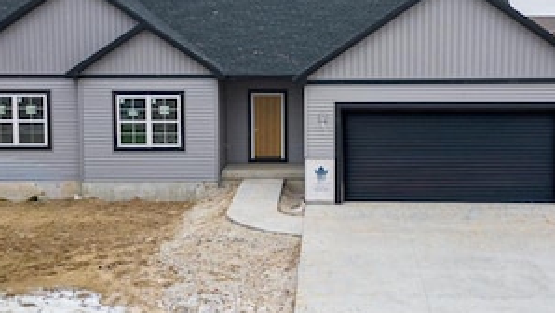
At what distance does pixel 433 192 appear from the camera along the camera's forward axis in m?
16.7

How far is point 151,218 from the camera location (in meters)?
16.5

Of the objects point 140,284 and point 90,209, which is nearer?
point 140,284

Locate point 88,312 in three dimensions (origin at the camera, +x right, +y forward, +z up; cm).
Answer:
(-254, 1079, -209)

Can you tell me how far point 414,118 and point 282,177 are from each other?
387cm

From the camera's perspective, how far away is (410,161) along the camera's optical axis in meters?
16.7

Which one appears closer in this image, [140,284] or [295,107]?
[140,284]

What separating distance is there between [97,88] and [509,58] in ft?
30.2

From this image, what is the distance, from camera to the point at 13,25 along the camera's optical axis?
18198 mm

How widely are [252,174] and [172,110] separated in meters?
2.48

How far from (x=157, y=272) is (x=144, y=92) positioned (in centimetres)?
650

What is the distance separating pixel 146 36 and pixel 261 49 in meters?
3.17

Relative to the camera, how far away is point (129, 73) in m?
17.9

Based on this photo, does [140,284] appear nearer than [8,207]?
Yes

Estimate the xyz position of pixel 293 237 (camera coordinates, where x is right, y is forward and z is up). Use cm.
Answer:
(30, 1423, -146)

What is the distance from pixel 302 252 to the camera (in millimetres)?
13084

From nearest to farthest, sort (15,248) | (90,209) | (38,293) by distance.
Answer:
(38,293) → (15,248) → (90,209)

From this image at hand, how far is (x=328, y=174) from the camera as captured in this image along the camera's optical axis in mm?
16624

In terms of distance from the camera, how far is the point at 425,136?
16653 mm

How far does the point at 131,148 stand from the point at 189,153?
1342 millimetres

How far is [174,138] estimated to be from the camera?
18.2 meters

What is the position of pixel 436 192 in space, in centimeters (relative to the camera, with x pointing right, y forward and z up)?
(343, 1665, -78)

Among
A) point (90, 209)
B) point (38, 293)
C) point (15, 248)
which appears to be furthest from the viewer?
point (90, 209)
